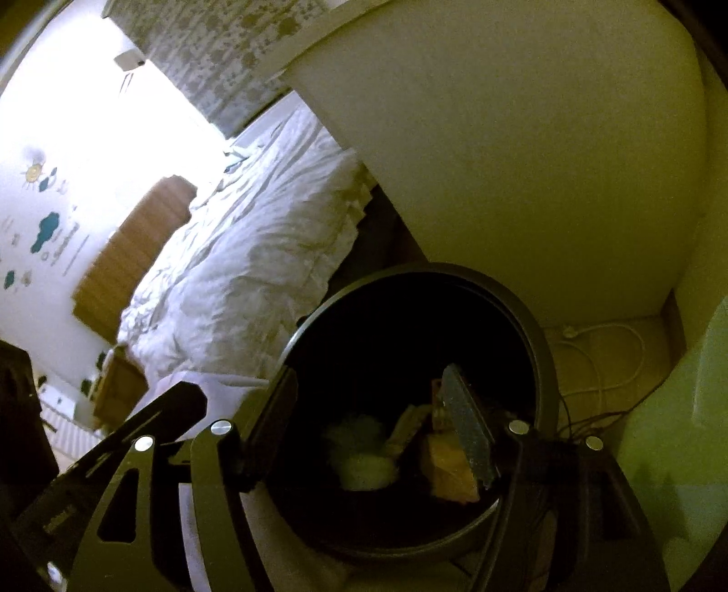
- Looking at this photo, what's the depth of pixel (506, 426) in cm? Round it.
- 7 cm
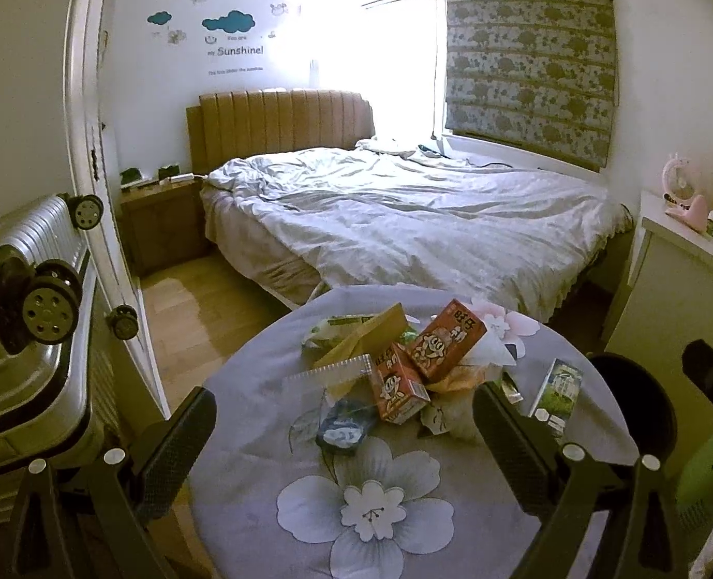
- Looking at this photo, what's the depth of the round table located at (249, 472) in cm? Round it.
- 27 cm
